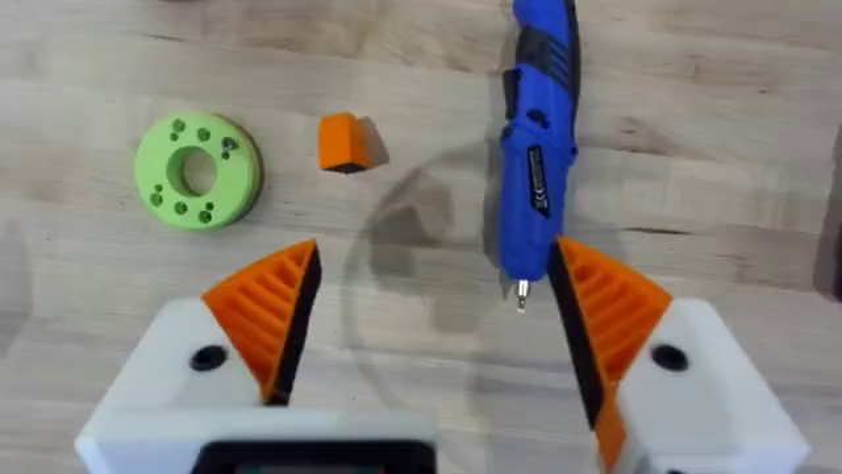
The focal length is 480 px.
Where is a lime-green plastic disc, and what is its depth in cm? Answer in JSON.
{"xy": [186, 132], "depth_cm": 35.2}
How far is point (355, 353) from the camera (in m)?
0.39
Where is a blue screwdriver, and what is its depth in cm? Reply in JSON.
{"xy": [542, 80], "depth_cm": 32.9}
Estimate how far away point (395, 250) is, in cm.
37.8
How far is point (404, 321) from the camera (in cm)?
38.3
